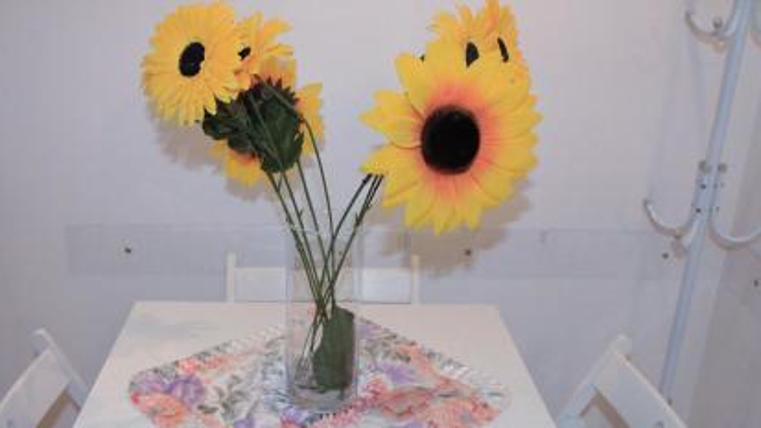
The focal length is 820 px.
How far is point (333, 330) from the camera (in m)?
1.322
